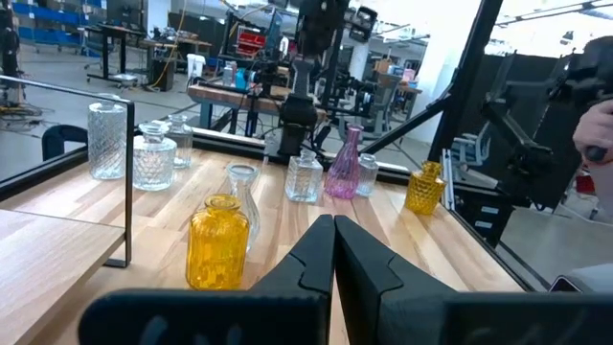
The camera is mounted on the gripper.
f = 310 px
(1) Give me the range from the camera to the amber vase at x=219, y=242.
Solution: 0.30m
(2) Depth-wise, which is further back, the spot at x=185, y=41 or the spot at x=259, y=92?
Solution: the spot at x=185, y=41
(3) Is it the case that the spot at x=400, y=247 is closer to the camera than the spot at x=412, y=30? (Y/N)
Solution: Y
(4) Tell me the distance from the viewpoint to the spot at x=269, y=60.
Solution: 1.66m
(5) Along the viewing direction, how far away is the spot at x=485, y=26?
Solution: 0.69m
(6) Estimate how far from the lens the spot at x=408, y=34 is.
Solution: 4.12m
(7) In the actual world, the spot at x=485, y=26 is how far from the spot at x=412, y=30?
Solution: 3.89m
